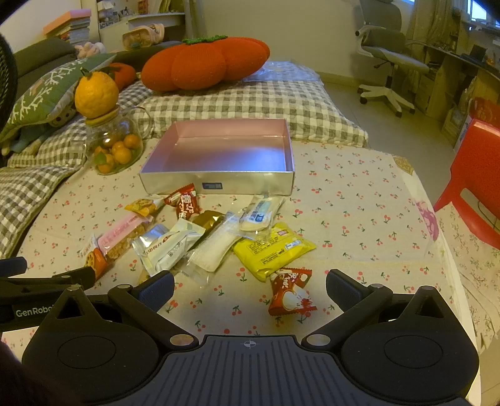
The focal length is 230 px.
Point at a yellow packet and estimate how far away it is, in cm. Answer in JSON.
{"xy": [262, 258], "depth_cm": 27.0}
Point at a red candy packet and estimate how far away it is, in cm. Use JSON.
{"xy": [183, 199], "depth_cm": 32.8}
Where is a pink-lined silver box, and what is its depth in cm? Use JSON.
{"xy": [224, 155], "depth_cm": 45.7}
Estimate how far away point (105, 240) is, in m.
0.289
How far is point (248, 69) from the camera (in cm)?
50.5
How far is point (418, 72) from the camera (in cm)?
151.9
